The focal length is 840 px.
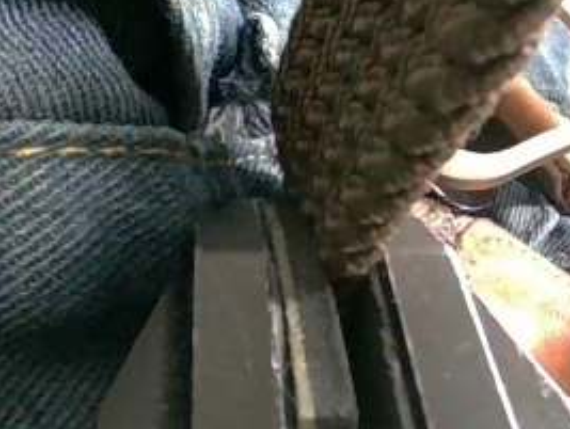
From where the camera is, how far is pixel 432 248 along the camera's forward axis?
77 mm

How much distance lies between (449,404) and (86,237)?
1.61 inches

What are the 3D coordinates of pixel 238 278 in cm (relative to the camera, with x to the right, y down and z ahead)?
(-0.4, 0.5, 7.0)

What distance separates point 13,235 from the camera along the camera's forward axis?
0.261 ft

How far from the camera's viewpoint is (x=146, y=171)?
0.09 metres

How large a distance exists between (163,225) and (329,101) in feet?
0.08

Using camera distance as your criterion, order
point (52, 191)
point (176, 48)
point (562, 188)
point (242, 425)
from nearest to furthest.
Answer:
point (242, 425) → point (52, 191) → point (176, 48) → point (562, 188)

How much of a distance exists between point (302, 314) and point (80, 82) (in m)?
0.04

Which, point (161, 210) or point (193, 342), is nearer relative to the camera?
point (193, 342)

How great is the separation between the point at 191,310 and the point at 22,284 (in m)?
0.02

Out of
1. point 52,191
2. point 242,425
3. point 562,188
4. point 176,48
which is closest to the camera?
point 242,425

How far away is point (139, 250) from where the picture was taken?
0.297 feet

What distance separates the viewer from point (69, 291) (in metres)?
0.08

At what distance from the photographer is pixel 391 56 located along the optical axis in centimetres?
6.8

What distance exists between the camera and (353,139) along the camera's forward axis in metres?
0.07

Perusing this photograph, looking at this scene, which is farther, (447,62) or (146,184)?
(146,184)

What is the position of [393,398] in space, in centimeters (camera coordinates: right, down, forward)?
(0.8, 1.4, 6.5)

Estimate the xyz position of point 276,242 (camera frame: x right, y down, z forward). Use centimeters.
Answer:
(-0.1, 0.2, 7.7)

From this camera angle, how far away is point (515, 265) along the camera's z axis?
0.449ft

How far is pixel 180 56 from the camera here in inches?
4.07

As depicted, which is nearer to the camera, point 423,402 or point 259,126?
point 423,402

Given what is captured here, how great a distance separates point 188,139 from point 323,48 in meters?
0.02
